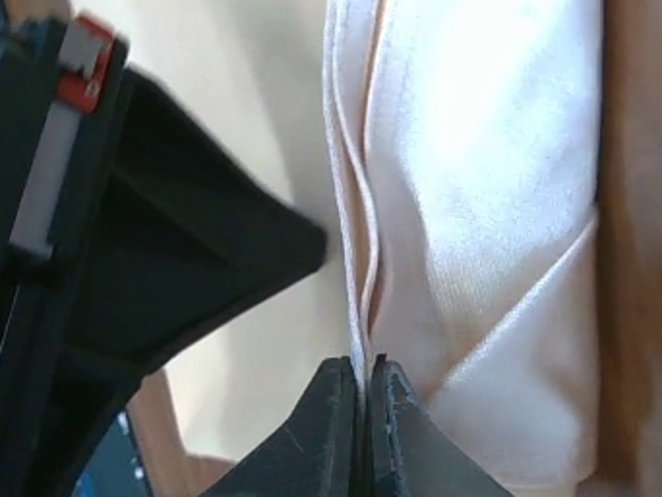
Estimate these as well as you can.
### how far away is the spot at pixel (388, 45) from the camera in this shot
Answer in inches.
6.1 in

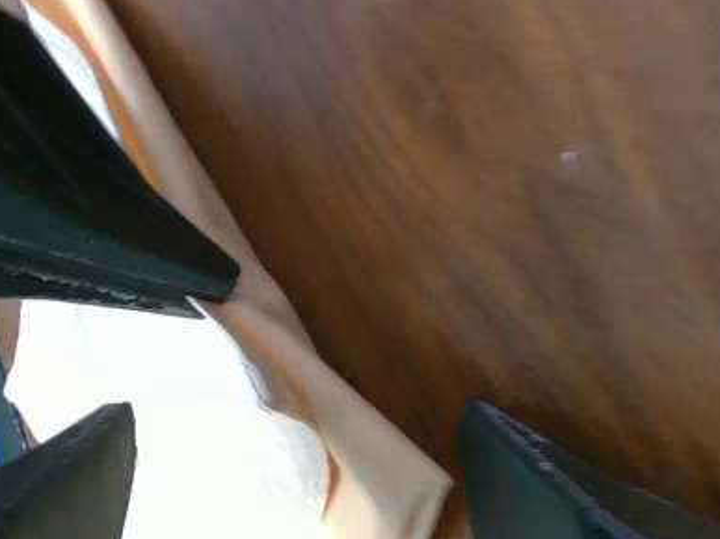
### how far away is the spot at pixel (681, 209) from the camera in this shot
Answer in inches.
4.7 in

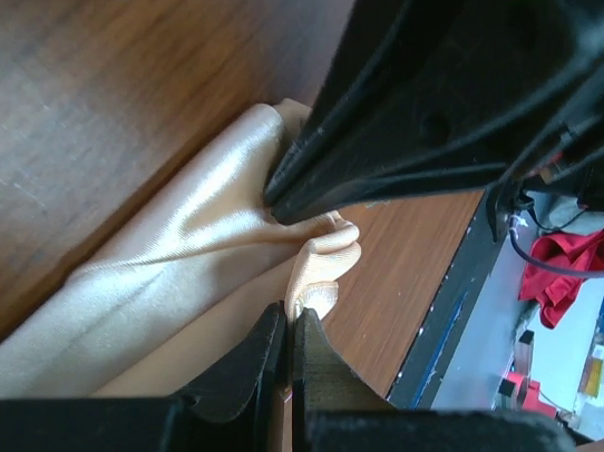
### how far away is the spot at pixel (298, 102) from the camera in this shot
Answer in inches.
6.6 in

